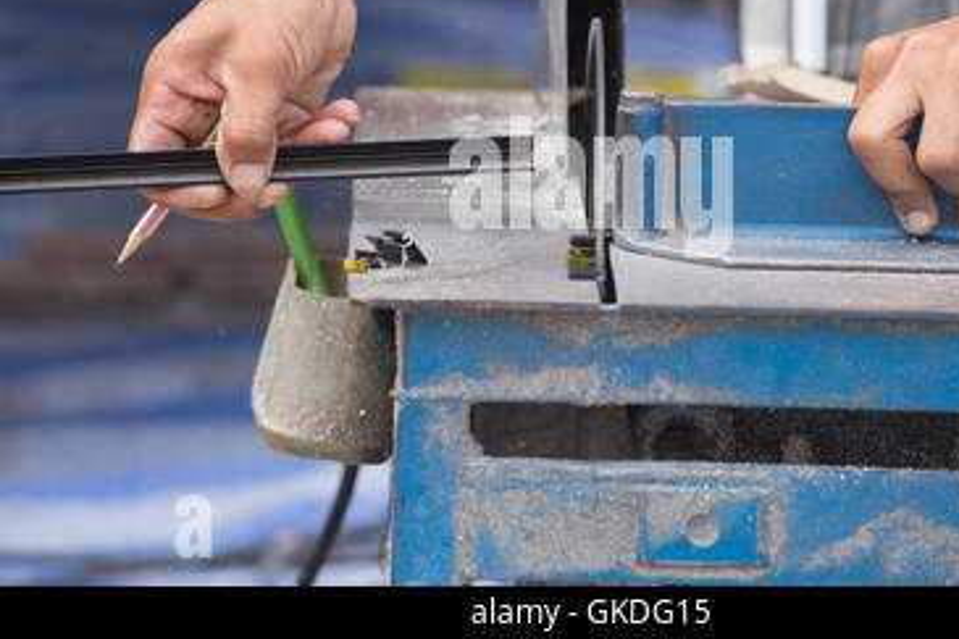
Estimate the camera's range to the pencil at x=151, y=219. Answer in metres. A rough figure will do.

1.1 metres.

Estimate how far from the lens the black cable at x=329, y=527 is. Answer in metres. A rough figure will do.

1.4 metres.

